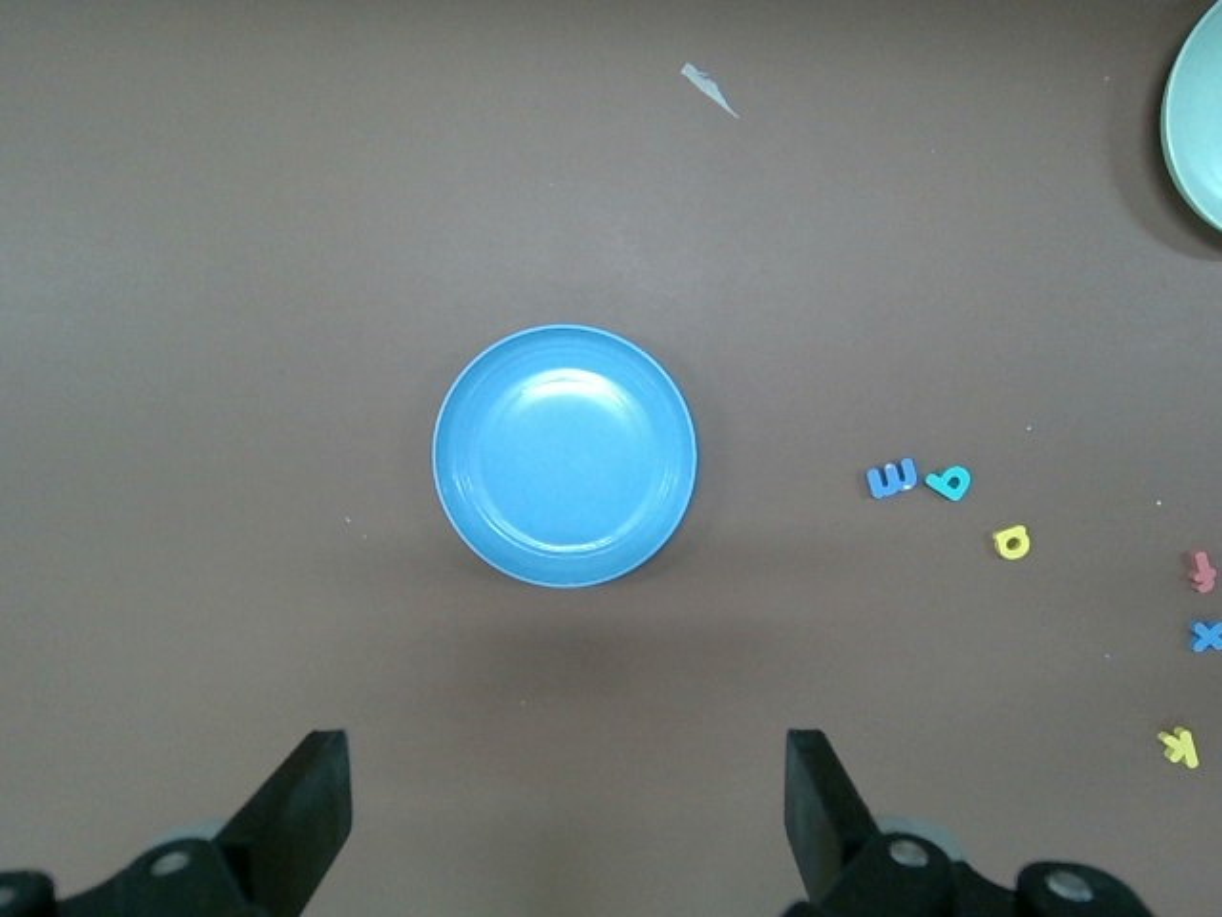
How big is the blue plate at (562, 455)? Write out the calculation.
True size ≈ 19.9 cm
Edges: (432, 456), (697, 456)
Apparent size = 697 - 432 = 265 px
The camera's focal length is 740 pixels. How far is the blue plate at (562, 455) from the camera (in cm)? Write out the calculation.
Depth = focal length * true size / apparent size = 740 * 19.9 / 265 = 55.6 cm
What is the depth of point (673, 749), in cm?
60.1
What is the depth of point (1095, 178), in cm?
55.3
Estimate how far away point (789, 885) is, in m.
0.611
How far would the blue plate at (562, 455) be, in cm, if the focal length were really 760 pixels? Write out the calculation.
Depth = focal length * true size / apparent size = 760 * 19.9 / 265 = 57.1 cm
